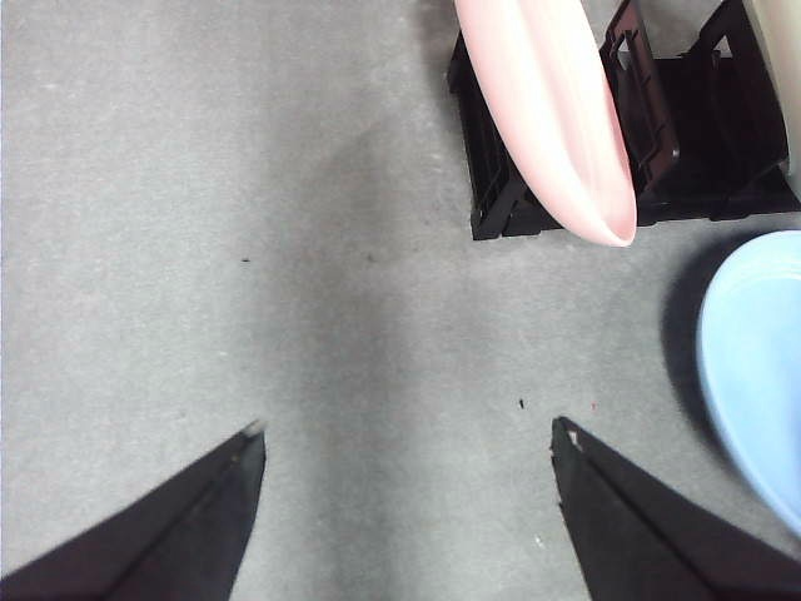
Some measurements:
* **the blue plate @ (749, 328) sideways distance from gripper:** right: 20.7 centimetres
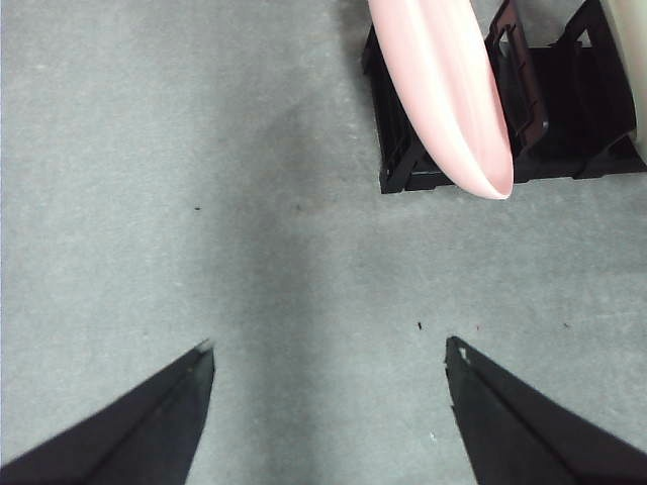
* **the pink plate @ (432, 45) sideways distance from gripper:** right: 4.9 centimetres
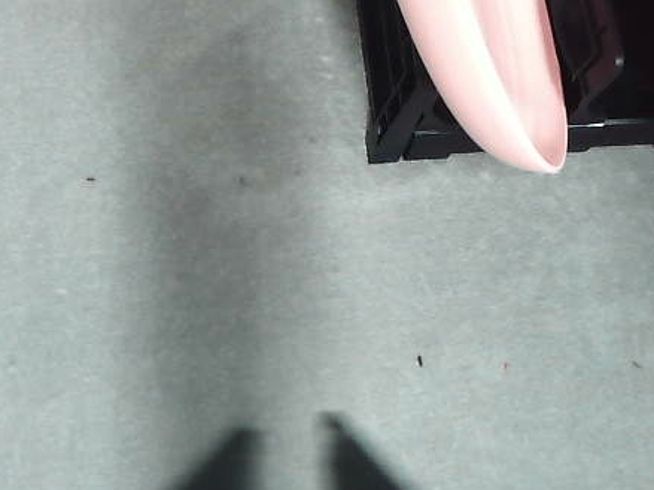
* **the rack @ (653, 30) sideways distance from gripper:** right: 18.9 centimetres
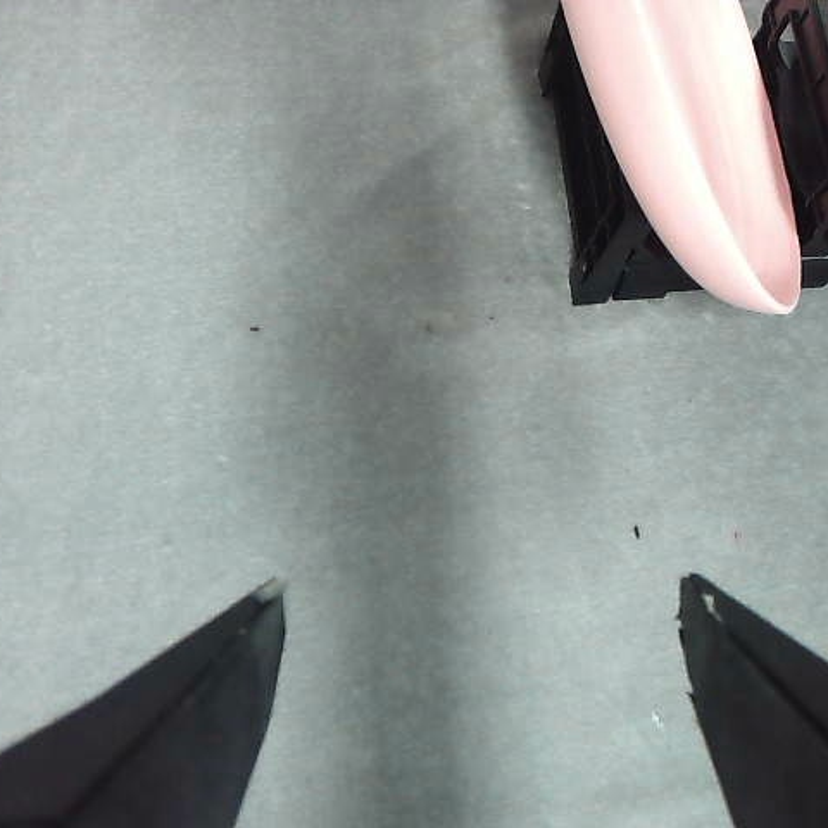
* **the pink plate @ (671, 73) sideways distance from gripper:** right: 5.2 centimetres
